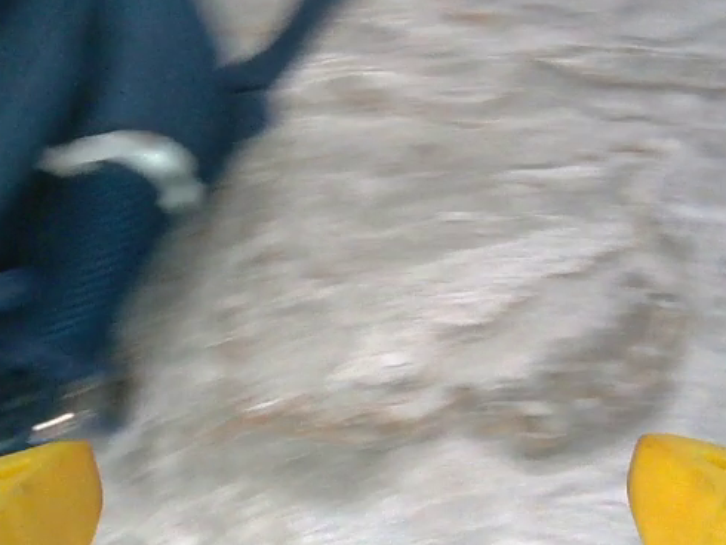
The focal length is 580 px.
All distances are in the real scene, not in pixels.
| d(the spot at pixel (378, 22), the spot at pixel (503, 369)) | 19.8 cm. |
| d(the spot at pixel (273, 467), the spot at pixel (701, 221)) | 23.3 cm. |
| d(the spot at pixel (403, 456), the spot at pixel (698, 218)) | 18.4 cm. |
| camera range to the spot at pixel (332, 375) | 25.9 cm. |
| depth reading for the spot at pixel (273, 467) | 24.8 cm. |
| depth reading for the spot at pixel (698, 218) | 28.3 cm. |
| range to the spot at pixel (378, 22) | 31.6 cm. |
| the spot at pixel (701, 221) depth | 28.2 cm. |
